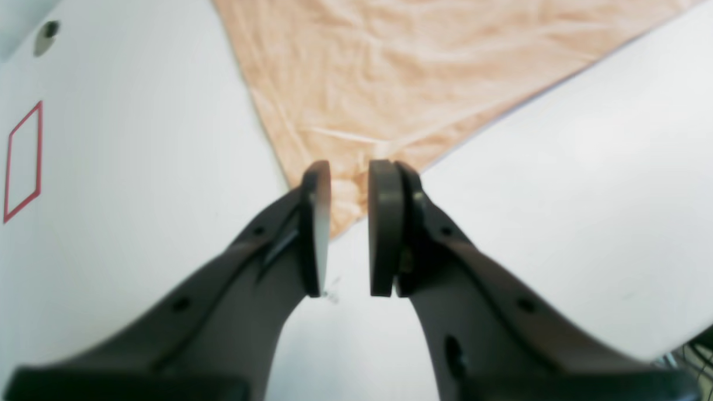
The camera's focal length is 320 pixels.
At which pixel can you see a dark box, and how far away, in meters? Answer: Not found.
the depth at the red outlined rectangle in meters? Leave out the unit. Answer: 0.429
